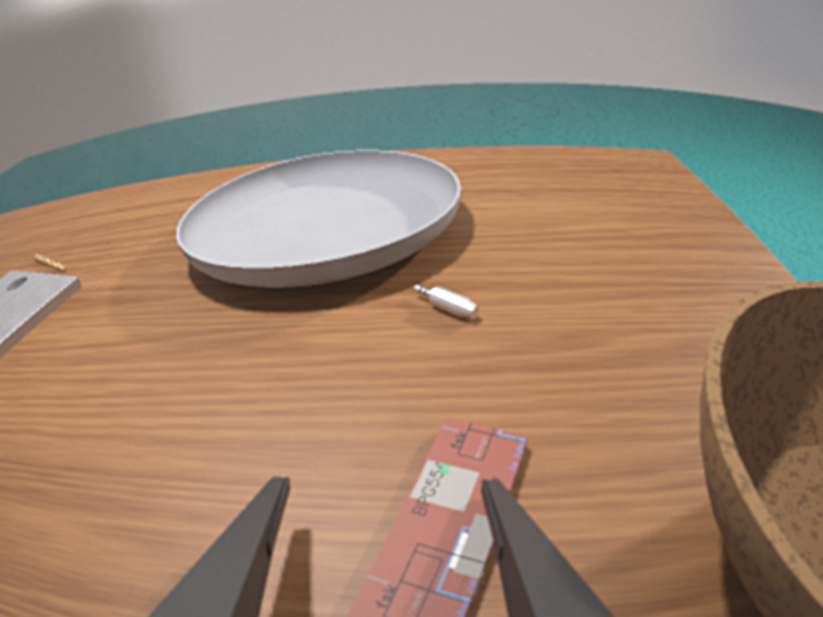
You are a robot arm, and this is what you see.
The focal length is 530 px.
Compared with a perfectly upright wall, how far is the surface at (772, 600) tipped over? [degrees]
19
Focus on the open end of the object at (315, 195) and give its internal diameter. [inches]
7
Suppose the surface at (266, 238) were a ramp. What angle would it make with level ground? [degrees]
0
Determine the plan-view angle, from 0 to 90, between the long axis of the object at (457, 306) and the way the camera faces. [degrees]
45
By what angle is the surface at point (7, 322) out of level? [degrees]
1
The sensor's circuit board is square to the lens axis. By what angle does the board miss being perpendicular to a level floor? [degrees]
34
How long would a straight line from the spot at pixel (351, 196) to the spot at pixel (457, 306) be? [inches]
7
